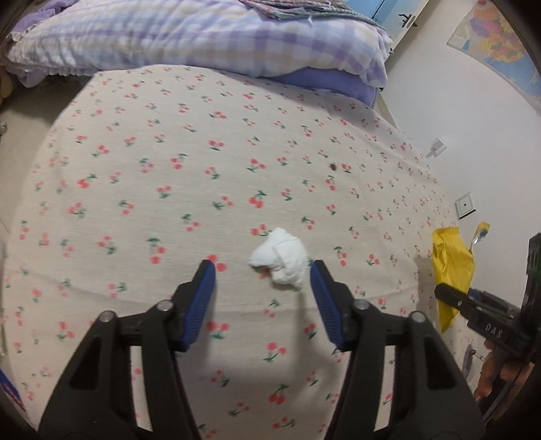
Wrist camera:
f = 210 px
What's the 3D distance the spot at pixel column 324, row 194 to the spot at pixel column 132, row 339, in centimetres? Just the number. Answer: 19.4
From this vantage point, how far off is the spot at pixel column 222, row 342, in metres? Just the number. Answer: 0.113
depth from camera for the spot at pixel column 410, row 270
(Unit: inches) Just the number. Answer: 7.8
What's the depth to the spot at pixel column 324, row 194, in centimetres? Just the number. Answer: 20.0
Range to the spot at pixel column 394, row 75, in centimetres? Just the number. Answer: 131.4
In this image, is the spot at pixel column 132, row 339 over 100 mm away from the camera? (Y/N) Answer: N
